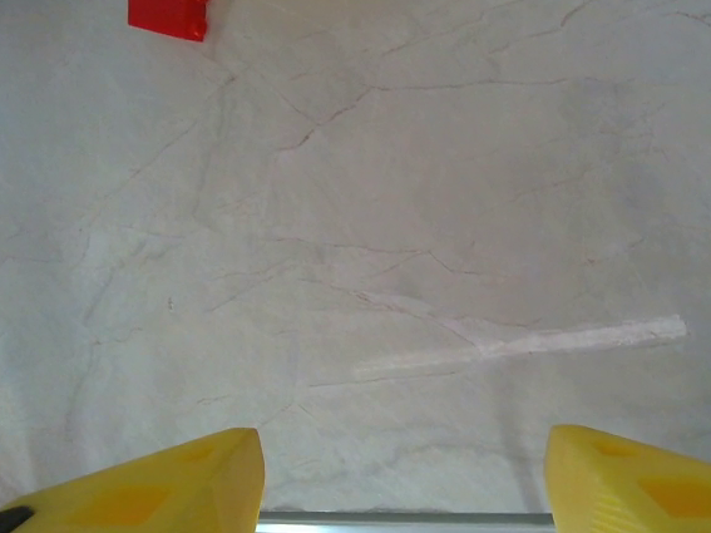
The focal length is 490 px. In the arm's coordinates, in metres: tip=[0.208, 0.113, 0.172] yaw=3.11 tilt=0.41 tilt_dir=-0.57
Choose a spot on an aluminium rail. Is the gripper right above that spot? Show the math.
Aluminium rail: at (400, 529)
Where the gripper would land: (515, 257)
Offset right in the picture ≈ -0.065 m
Offset up in the picture ≈ -0.186 m
Picture right, in the arm's axes = (cos(yaw), sin(yaw)) = (cos(3.11), sin(3.11)) = (-1.000, 0.032)
Picture up, in the arm's axes = (-sin(yaw), cos(yaw)) = (-0.032, -1.000)
Move = offset right * picture right + offset up * picture up = -0.065 * (-1.000, 0.032) + (-0.186) * (-0.032, -1.000) = (0.071, 0.184) m
Target = tip + move = (0.208, 0.113) + (0.071, 0.184) = (0.279, 0.297) m
Distance to move = sqrt(0.071^2 + 0.184^2) = 0.197 m
Lined up (within 0.02 m)? 0.197 >= 0.02, so no
